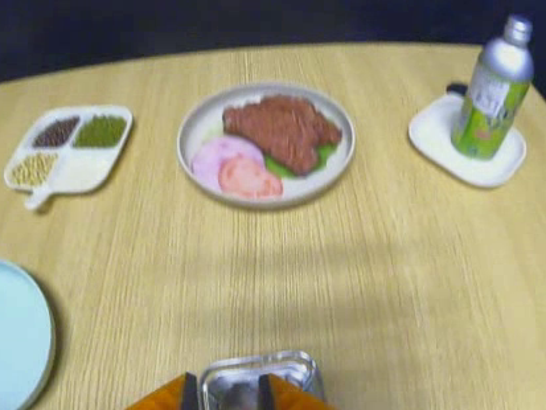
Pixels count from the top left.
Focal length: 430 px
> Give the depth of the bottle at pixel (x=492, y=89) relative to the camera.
417 mm
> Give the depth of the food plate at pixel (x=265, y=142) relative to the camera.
490 mm
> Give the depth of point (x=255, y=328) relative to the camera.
372 mm
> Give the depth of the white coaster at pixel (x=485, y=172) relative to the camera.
483 mm
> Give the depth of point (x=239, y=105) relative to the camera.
554 mm
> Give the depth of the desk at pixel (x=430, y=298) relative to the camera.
385 mm
